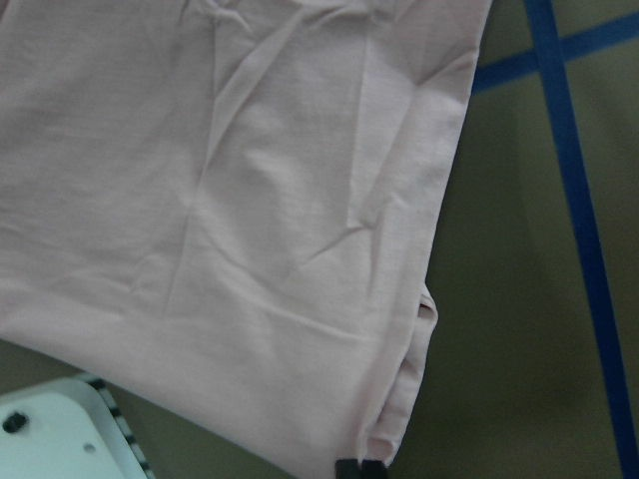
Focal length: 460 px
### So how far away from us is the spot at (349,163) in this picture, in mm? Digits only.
210

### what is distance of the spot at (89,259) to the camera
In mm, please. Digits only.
237

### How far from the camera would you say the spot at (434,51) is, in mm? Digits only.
196

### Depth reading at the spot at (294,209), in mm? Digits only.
217

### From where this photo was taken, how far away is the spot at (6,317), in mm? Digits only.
242

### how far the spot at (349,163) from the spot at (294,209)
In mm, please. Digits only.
34

